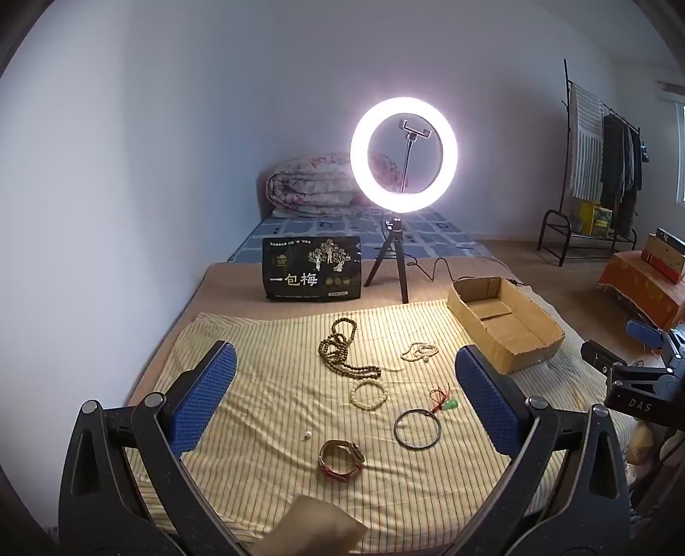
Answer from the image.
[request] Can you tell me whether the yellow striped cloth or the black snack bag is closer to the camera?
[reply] yellow striped cloth
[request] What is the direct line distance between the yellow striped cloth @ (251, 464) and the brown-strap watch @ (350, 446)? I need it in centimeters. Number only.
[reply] 13.9
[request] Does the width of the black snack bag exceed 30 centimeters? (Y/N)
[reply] N
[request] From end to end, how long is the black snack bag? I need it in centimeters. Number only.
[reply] 23.4
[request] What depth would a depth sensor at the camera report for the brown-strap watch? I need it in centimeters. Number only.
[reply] 29.2
